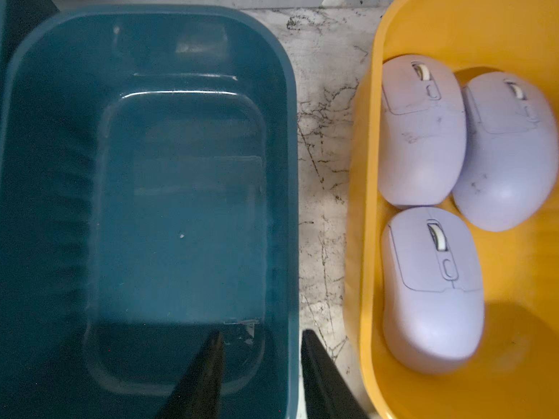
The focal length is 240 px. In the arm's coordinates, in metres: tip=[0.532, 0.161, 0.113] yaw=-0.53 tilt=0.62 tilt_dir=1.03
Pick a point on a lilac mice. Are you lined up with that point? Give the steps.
Lilac mice: pixel (429, 288)
Spot straight below the gripper: (264, 302)
Gap right in the picture ≈ 0.103 m
Gap up in the picture ≈ 0.015 m
Picture right, in the arm's axes = (cos(yaw), sin(yaw)) = (cos(-0.53), sin(-0.53)) = (0.863, -0.506)
Picture up, in the arm's axes = (-sin(yaw), cos(yaw)) = (0.506, 0.863)
Move = gap right × picture right + gap up × picture up = 0.103 × (0.863, -0.506) + 0.015 × (0.506, 0.863) = (0.096, -0.039) m
Goal = tip + move = (0.532, 0.161) + (0.096, -0.039) = (0.628, 0.122) m
Length of the move = √(0.096² + (-0.039)²) = 0.104 m
Lined up (within 0.02 m)? 0.104 ≥ 0.02, so no
